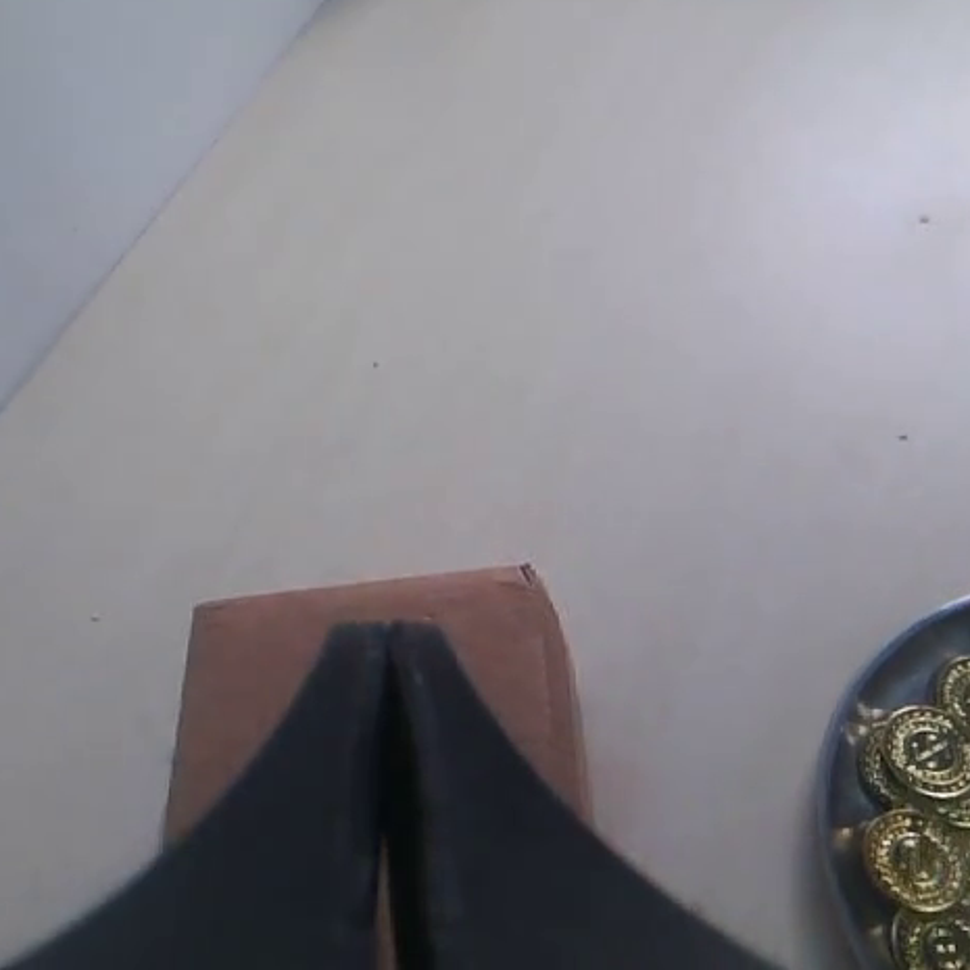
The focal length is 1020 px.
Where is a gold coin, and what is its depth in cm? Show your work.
Pixel: (912, 854)
Endpoints: (872, 881), (956, 842)
Size in the image = sqrt((956 - 872)^2 + (881 - 842)^2) = 93 px
Physical size: about 3.3 cm
Depth = focal length * physical size / size in the image = 1020 * 3.3 / 93 = 36.2 cm
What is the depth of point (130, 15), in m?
0.654
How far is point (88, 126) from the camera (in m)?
0.650
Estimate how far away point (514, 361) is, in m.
0.557
